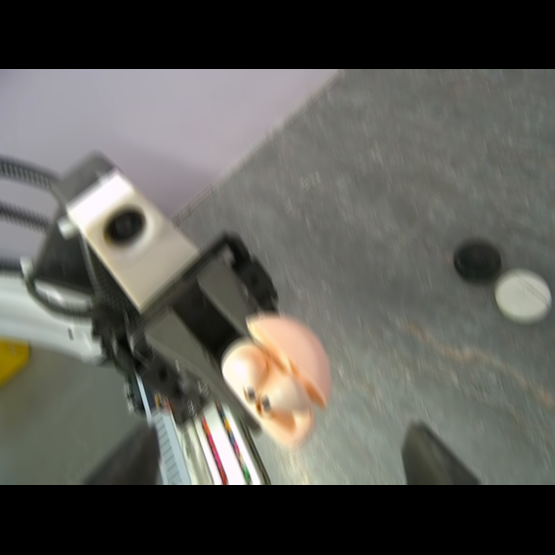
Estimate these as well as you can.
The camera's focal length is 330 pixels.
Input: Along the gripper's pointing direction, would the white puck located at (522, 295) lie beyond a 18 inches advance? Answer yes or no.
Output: no
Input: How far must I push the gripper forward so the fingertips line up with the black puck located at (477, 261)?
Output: 11.6 inches
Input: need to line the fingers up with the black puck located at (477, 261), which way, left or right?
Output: right
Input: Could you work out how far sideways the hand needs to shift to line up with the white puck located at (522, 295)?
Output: right by 10.4 inches
